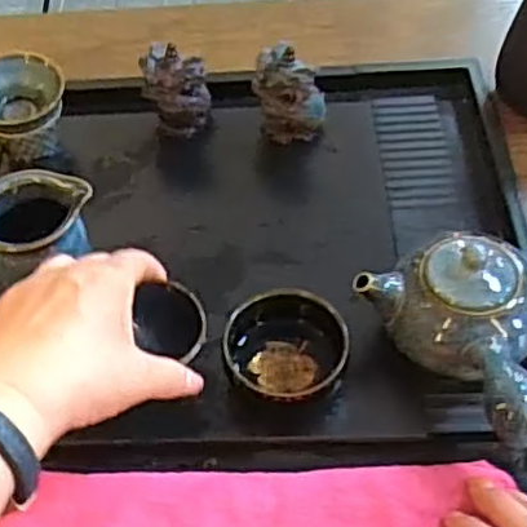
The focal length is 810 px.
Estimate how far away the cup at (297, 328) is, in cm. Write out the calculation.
Edge pixels: (221, 345), (350, 345)
Physical size ≈ 7.7 cm
Size in the image = 350 - 221 = 129 px
Distance from the camera = focal length * physical size / size in the image = 810 * 7.7 / 129 = 48.3 cm
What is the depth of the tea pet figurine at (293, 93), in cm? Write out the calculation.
Edge pixels: (278, 43), (303, 141)
Physical size ≈ 7.7 cm
Size in the image = sqrt((303 - 278)^2 + (141 - 43)^2) = 101 px
Distance from the camera = focal length * physical size / size in the image = 810 * 7.7 / 101 = 61.8 cm
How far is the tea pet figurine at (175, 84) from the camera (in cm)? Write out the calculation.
Edge pixels: (166, 43), (186, 137)
Physical size ≈ 7.5 cm
Size in the image = sqrt((186 - 166)^2 + (137 - 43)^2) = 96 px
Distance from the camera = focal length * physical size / size in the image = 810 * 7.5 / 96 = 63.3 cm
